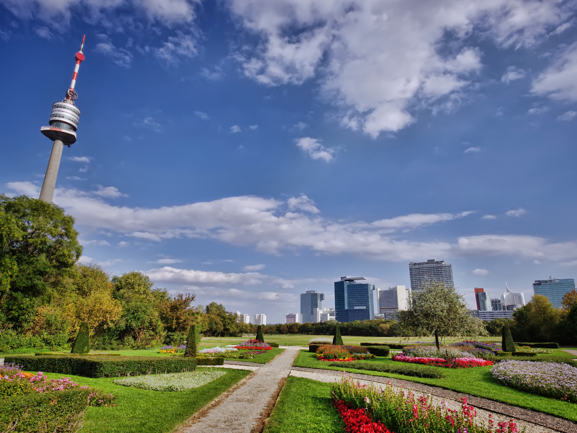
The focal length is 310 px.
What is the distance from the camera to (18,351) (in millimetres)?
26433

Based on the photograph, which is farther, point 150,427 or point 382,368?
point 382,368

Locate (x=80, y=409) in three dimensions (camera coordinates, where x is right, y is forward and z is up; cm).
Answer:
(-512, 789, -477)

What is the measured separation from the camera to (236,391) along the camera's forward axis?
13.0 m

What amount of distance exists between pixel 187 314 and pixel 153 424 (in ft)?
101

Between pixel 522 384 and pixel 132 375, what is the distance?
1791cm

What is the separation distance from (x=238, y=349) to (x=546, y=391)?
81.4 ft

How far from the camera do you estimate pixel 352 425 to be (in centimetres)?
771

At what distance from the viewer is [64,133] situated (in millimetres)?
61769

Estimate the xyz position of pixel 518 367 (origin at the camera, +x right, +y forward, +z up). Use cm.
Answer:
(1183, 1539, -775)

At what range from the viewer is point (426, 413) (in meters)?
7.06

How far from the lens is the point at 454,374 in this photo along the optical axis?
53.9ft

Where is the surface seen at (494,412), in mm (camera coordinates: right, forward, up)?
(6660, 9698, -6309)

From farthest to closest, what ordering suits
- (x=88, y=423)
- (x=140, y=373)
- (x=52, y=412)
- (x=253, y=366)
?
(x=253, y=366)
(x=140, y=373)
(x=88, y=423)
(x=52, y=412)

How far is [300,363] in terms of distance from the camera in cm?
2171

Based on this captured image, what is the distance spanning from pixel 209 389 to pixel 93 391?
4.19m

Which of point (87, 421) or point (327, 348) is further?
point (327, 348)

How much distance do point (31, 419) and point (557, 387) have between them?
16384 mm

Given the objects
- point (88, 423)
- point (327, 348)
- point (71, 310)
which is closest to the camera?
point (88, 423)

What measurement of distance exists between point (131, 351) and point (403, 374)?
2385 cm

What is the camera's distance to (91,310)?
2851 cm

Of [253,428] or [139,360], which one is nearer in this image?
[253,428]

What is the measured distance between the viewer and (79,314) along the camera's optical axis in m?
29.2
